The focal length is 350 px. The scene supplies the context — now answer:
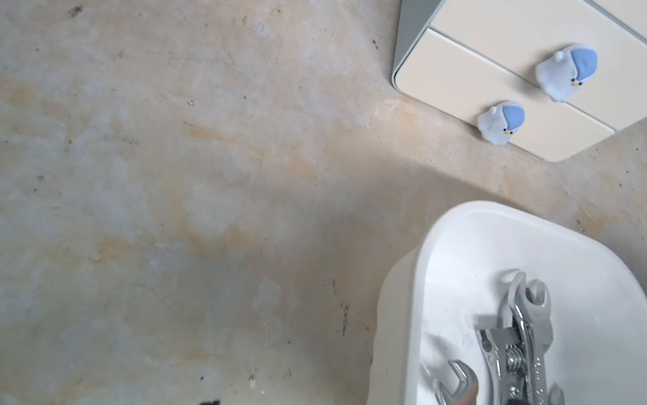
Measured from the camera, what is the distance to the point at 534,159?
282 mm

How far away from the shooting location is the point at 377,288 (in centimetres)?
20.3

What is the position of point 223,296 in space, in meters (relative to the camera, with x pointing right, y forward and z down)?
(-0.048, 0.180, 0.045)

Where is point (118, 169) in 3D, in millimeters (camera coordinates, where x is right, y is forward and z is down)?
(-98, 188, -15)

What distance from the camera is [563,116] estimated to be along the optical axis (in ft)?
0.770

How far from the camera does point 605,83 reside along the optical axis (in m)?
0.204

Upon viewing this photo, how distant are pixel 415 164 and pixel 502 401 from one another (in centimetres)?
14.7

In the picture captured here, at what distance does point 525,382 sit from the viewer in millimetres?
174

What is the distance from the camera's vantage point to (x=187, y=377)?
0.541 ft

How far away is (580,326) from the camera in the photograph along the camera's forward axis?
0.175 m

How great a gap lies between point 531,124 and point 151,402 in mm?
285

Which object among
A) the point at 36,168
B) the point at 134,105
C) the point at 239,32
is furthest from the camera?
the point at 239,32

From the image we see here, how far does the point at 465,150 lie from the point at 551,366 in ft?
0.498

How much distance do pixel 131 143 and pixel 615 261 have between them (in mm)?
247

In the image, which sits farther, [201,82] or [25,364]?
[201,82]

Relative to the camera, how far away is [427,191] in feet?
0.777

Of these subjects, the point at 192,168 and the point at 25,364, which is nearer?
the point at 25,364

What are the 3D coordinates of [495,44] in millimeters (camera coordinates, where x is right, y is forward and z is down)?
(106, 204, -90)

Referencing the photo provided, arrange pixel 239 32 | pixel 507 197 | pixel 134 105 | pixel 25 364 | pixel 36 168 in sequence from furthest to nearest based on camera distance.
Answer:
pixel 507 197, pixel 239 32, pixel 134 105, pixel 36 168, pixel 25 364

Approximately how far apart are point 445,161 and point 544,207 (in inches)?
3.93

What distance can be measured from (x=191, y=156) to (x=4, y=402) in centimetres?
12.0

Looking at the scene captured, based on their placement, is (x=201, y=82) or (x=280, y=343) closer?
(x=280, y=343)

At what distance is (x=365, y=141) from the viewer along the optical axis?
236 mm
